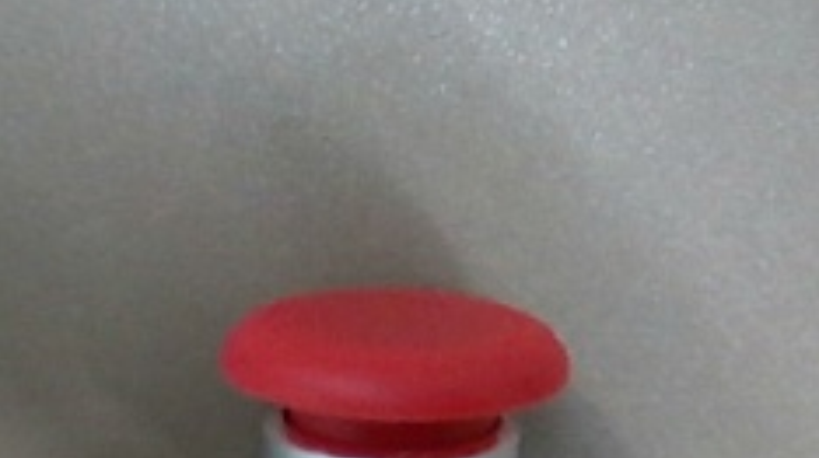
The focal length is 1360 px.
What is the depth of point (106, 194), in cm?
16.6
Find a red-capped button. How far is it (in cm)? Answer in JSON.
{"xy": [404, 368], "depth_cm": 14.0}
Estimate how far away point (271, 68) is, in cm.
16.5
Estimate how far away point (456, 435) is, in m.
0.14
